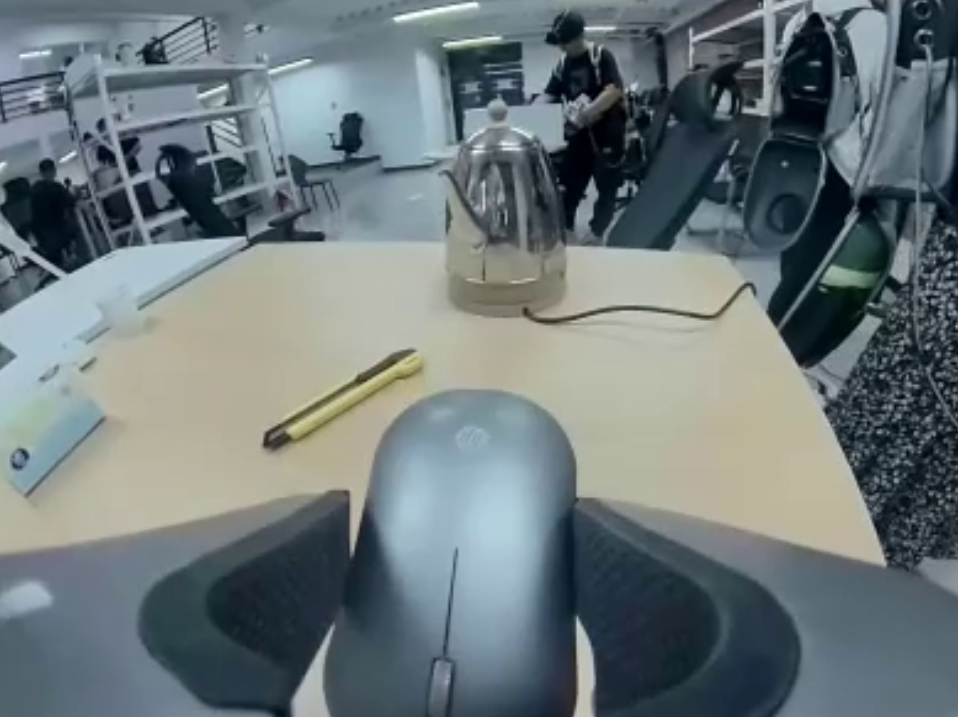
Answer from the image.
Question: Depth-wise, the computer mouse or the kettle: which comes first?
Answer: the computer mouse

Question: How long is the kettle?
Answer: approx. 0.249 m

